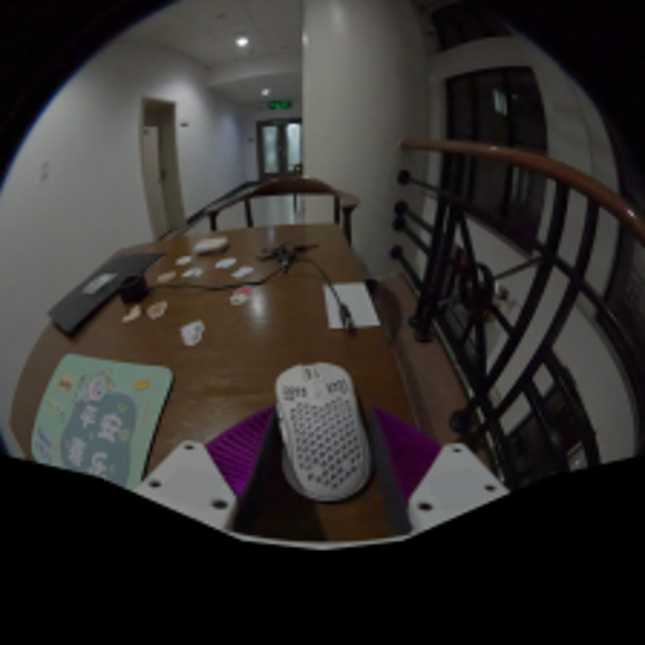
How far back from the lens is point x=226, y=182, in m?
4.728 m.
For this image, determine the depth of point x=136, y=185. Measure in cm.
207.1 cm.
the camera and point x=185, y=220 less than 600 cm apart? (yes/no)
Yes.
